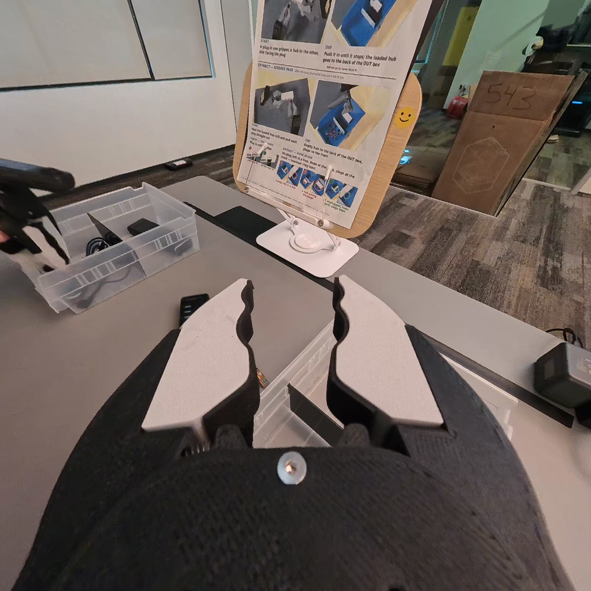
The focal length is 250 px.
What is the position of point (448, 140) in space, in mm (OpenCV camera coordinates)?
(2443, -2477, 3964)

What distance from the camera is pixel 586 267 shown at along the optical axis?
176.5 cm

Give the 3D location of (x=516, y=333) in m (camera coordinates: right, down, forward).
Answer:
(0.408, 0.070, 0.457)

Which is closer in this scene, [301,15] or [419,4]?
[419,4]

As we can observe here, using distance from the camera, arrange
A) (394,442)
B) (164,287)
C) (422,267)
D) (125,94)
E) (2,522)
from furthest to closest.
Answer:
(125,94), (422,267), (164,287), (2,522), (394,442)

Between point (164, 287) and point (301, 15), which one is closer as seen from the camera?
point (301, 15)

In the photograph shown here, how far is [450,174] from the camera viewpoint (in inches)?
89.19

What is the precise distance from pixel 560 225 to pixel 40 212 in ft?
10.85

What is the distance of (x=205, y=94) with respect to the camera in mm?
2815

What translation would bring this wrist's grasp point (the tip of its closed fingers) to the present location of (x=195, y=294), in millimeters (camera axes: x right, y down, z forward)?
(-200, 5, 353)

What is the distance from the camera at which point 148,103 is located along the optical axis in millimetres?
2467

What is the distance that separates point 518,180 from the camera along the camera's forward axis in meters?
2.00

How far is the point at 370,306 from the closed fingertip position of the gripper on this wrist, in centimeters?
5.4

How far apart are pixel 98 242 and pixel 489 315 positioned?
847mm

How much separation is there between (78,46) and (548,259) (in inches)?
157.23

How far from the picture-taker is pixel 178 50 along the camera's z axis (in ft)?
8.13

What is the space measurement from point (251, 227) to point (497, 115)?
2358 mm

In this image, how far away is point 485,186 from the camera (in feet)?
7.04

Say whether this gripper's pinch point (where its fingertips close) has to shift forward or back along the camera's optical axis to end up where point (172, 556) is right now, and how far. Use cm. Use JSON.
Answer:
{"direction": "back", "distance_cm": 10.5}

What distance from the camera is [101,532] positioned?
0.04 m

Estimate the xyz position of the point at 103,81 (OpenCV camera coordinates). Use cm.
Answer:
(-168.6, -188.4, 217.9)

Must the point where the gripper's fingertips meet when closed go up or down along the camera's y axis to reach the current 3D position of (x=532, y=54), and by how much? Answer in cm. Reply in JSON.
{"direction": "up", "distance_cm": 403.2}

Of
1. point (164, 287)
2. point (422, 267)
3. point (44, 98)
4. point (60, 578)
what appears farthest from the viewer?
point (44, 98)

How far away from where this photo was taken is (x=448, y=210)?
2316 millimetres

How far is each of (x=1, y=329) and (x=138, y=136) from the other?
2900mm

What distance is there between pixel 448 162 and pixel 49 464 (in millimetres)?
2910

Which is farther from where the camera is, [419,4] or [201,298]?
[201,298]
